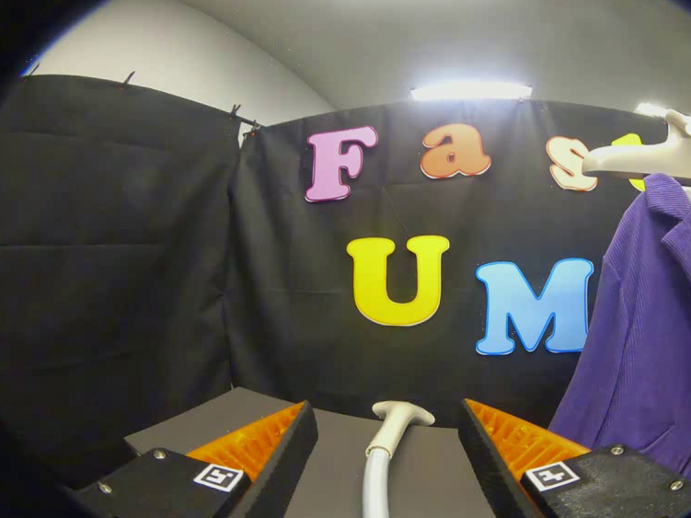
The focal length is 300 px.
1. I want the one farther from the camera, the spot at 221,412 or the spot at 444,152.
spot at 444,152
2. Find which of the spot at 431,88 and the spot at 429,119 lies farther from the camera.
spot at 431,88
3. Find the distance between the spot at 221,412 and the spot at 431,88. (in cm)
285.4
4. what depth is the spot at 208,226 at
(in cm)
96.7
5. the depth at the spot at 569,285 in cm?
69.1
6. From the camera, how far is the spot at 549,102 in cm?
78.2
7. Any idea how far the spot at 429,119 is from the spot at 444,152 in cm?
17.9
